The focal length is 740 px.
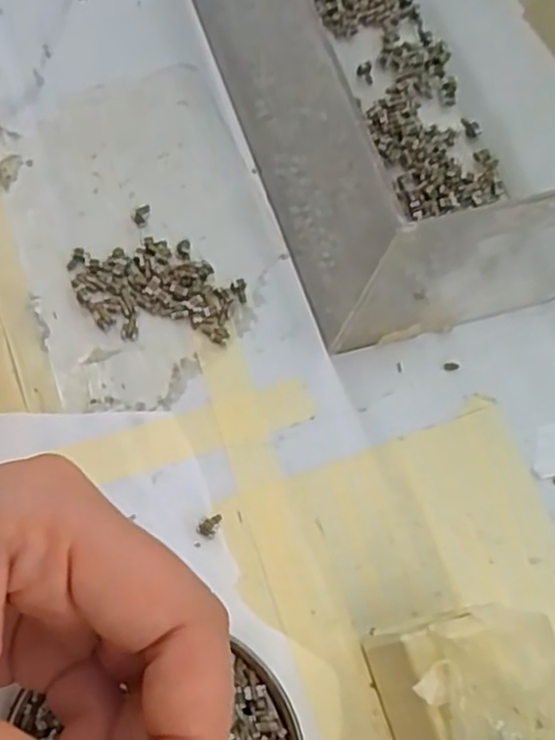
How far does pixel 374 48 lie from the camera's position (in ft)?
1.014

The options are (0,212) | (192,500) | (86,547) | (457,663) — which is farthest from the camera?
(0,212)

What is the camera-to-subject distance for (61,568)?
5.12 inches

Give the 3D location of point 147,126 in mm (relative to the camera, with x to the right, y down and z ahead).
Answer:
(-49, -86, 277)

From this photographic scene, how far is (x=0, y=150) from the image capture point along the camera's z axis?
26.4 centimetres

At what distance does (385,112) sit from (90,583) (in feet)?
0.714

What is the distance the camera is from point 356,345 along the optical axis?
25.2cm

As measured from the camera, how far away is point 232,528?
220mm

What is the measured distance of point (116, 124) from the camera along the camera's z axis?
0.908 feet

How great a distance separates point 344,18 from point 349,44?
11 mm

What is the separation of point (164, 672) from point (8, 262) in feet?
0.531

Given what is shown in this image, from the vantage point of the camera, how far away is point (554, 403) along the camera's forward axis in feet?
0.859

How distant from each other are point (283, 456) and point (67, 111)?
0.495ft

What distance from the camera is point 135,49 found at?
11.55 inches

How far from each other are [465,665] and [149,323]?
140mm

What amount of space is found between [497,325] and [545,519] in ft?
0.221

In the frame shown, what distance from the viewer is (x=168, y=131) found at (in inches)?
10.96

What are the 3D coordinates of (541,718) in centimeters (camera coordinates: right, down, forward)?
(6.3, 8.5, 18.1)

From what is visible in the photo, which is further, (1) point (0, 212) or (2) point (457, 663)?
(1) point (0, 212)

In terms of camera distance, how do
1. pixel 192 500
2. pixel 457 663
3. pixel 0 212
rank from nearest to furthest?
1. pixel 457 663
2. pixel 192 500
3. pixel 0 212

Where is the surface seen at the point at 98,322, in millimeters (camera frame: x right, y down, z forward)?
(-60, -15, 242)
